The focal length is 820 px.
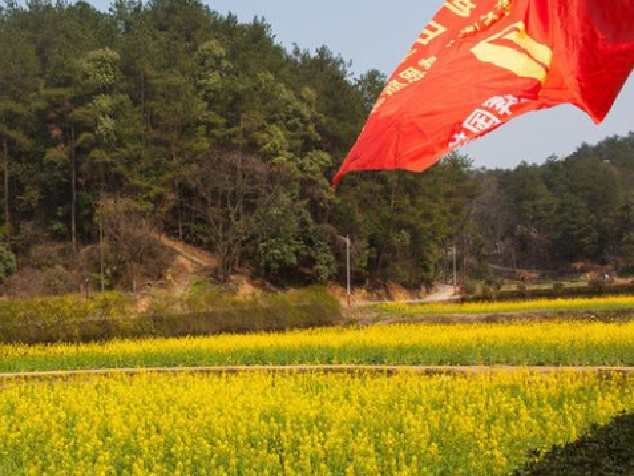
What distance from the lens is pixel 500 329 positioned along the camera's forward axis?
69.1ft

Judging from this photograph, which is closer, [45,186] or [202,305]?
[202,305]

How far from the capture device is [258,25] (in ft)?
222

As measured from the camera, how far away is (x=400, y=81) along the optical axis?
14.5 feet

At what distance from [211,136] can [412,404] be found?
42105 mm

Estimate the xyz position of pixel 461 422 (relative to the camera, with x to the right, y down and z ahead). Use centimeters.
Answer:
(153, 195, 861)

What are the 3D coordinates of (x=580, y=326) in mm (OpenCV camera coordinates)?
(6451, 2167, 19917)

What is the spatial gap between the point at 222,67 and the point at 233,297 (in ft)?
103

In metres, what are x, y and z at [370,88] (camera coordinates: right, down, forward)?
(4.01, -11.28, 61.59)

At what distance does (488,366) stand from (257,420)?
253 inches

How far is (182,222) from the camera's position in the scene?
177ft

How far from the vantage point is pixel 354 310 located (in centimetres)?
3334

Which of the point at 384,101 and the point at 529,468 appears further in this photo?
the point at 529,468

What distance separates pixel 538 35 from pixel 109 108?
4473cm

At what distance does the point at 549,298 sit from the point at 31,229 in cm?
3032

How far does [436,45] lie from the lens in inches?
176

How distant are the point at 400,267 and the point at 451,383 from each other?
44.5 meters

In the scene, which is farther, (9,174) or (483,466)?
(9,174)

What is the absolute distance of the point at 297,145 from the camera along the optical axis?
51.4 m

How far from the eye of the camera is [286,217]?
47995 mm

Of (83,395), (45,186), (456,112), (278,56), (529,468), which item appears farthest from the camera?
(278,56)

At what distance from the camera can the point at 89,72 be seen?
4812cm

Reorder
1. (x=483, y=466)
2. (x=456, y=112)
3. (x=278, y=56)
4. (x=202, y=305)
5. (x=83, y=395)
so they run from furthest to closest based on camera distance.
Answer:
(x=278, y=56) → (x=202, y=305) → (x=83, y=395) → (x=483, y=466) → (x=456, y=112)
